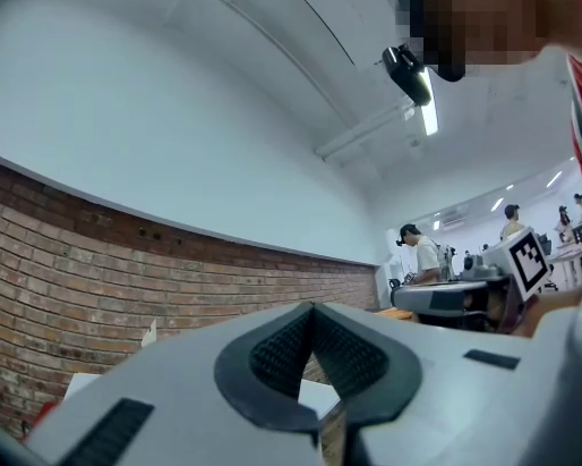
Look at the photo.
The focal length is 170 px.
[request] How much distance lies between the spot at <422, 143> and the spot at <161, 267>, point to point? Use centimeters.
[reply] 339.7 cm
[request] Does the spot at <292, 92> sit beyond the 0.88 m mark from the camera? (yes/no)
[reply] yes
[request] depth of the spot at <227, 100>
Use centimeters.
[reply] 117.2 cm
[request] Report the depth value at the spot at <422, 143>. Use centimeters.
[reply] 203.1 cm
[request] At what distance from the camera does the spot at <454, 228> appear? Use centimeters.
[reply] 322.2 cm
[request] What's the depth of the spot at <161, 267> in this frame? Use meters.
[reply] 0.769 m
